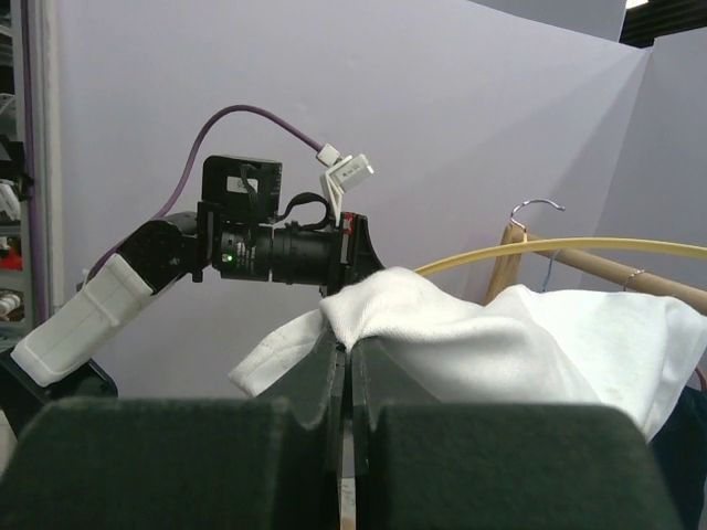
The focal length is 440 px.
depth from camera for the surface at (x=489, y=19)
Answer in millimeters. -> 762 mm
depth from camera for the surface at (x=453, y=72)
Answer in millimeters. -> 775 mm
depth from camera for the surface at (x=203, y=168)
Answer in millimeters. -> 399 mm
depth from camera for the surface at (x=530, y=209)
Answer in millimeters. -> 888 mm
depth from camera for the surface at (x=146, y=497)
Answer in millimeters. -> 30 mm
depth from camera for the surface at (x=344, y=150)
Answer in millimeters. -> 775 mm
